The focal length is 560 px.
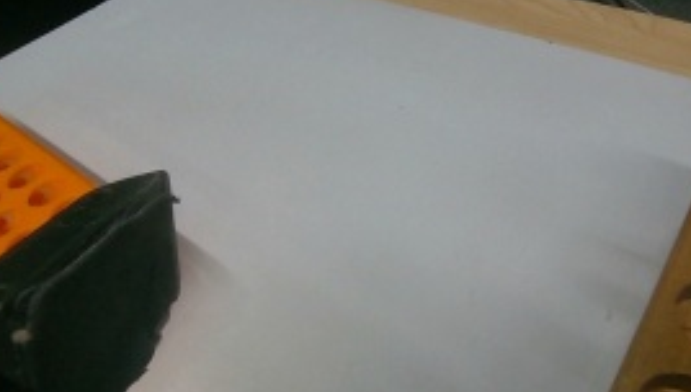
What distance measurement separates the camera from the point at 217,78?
0.414 metres

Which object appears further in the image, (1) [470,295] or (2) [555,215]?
(2) [555,215]

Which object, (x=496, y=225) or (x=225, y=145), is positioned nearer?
(x=496, y=225)

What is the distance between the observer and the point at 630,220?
26.4 cm

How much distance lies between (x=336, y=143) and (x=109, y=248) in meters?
0.273

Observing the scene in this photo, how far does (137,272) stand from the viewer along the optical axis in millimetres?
77

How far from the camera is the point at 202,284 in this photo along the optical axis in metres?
0.286

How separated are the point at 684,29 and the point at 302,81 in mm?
282

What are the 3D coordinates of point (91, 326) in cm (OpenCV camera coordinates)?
(-3.0, 1.5, 6.8)

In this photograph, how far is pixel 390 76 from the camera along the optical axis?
14.90 inches

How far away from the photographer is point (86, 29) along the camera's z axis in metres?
0.507

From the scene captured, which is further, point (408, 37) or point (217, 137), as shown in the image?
point (408, 37)

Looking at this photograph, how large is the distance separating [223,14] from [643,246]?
15.01 inches

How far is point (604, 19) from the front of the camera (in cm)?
41.7

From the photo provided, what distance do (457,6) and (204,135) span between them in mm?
243

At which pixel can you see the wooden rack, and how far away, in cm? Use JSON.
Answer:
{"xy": [689, 372], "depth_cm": 13.0}

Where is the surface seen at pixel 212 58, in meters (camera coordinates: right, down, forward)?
(-0.102, -0.107, 0.436)

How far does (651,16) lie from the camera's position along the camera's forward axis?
40.8 centimetres
